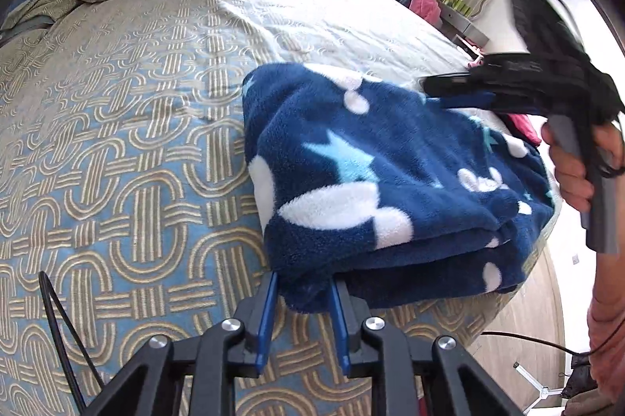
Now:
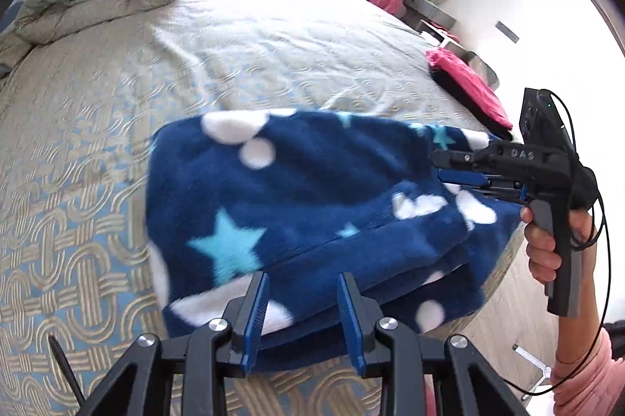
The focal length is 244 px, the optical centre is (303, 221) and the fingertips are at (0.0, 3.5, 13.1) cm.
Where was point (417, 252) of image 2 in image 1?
[486, 214]
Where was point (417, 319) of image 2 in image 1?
[484, 276]
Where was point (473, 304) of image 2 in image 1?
[519, 277]
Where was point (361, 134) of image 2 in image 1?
[433, 113]
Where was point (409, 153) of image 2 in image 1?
[470, 139]
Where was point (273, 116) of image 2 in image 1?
[364, 79]
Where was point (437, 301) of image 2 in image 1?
[496, 265]
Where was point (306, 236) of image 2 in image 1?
[406, 175]
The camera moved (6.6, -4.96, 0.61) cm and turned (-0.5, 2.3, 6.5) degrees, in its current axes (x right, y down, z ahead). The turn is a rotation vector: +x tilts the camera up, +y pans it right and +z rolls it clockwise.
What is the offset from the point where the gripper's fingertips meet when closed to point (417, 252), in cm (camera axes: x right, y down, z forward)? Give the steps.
Same point in image 1: (486, 214)
Lens distortion: too large to triangulate
Depth ≈ 17.0 cm
Right of the camera ≈ 8.7 cm
Down from the camera ≈ 2.4 cm
From the fingertips = (right, down, depth) - fingertips = (8.7, 2.4, 17.0) - (0.0, 3.5, 13.1) = (8.7, -1.1, 3.9) cm
Is that point where the fingertips would close? no
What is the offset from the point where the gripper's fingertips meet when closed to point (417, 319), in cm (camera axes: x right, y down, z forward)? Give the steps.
Same point in image 1: (484, 276)
Lens distortion: too large to triangulate
Depth ≈ 17.8 cm
Right of the camera ≈ 9.7 cm
Down from the camera ≈ 8.3 cm
From the fingertips = (right, down, depth) - fingertips = (9.7, 8.3, 17.8) - (0.0, 3.5, 13.1) = (9.7, 4.8, 4.7) cm
Is that point where the fingertips would close? no
